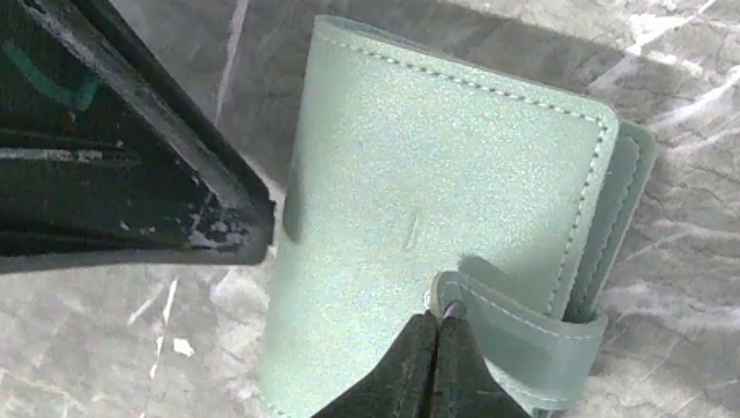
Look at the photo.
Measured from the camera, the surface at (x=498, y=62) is 6.1 in away.
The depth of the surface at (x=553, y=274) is 5.5 in.
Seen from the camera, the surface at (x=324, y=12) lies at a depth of 6.8 in.
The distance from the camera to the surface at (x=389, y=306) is 6.5 in.
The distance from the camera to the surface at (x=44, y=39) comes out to 5.5 in.
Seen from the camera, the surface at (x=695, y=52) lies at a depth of 5.2 in.
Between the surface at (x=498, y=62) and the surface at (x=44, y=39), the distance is 3.5 in.
